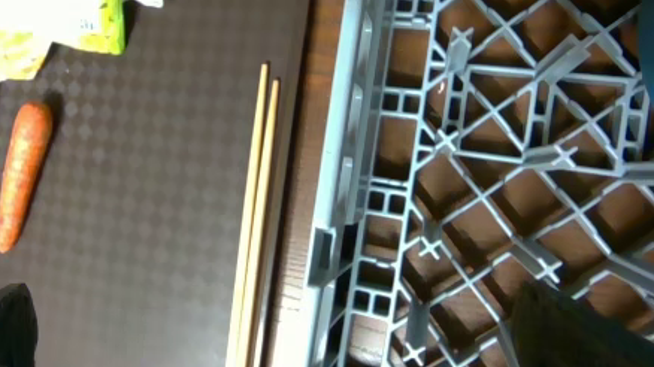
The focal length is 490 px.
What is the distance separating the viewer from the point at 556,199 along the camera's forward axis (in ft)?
1.04

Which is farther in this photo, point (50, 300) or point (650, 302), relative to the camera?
point (50, 300)

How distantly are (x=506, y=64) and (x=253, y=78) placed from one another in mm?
175

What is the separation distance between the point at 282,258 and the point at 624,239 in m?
0.22

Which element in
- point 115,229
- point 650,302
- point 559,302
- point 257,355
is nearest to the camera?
point 559,302

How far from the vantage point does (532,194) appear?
1.050 ft

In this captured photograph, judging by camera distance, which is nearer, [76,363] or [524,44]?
[524,44]

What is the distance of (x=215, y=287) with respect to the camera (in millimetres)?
367

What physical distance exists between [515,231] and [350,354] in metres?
0.14

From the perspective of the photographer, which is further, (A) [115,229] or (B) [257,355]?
(A) [115,229]

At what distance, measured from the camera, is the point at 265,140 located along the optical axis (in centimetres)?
35.3

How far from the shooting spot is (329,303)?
10.88 inches

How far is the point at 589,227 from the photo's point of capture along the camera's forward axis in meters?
0.30

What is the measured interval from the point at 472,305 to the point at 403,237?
6.1 cm

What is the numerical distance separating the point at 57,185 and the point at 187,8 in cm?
18.9

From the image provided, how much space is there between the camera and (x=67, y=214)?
0.40 meters

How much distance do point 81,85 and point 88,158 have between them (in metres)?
0.06

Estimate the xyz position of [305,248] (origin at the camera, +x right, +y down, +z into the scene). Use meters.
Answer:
(-0.016, 0.046, 0.352)

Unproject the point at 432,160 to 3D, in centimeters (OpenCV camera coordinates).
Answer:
(6.9, -1.6, 33.1)

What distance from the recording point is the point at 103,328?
38.9 centimetres

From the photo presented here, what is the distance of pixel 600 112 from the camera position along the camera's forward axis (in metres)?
0.30

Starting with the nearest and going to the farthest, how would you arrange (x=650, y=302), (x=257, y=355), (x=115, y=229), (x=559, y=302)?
(x=559, y=302) < (x=650, y=302) < (x=257, y=355) < (x=115, y=229)

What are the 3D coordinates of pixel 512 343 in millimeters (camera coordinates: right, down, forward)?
(34, 29, 95)
